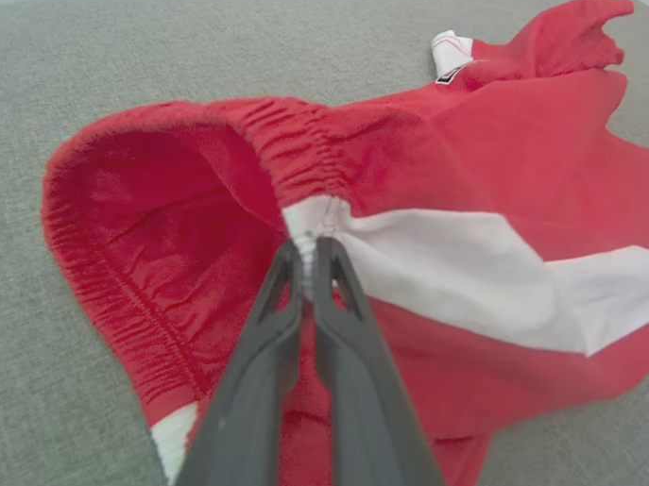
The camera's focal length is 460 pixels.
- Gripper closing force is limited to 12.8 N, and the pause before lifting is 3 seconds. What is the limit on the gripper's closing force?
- The gripper's closing force is limited to 12.8 N.
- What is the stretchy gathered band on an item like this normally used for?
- It is normally used to keep the garment snug on the body.
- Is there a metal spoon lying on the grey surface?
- No, there is no spoon on the grey surface.
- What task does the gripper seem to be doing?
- It seems to be gripping or handling a piece of red and white fabric.
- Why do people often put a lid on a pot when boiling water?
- A lid keeps heat in, so the water boils faster.
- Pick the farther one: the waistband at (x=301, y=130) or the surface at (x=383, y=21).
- the surface at (x=383, y=21)
